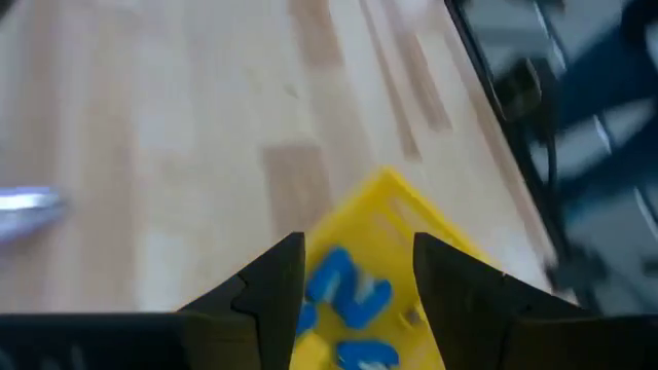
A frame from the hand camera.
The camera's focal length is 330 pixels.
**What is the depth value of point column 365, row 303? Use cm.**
roughly 21.4 centimeters

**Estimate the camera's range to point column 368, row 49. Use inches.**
roughly 12.6 inches

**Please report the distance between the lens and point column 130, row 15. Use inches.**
roughly 10.8 inches

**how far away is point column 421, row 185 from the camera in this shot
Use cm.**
roughly 27.9 centimeters

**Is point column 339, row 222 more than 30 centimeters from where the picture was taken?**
no

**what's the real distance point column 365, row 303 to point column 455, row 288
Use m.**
roughly 0.145 meters

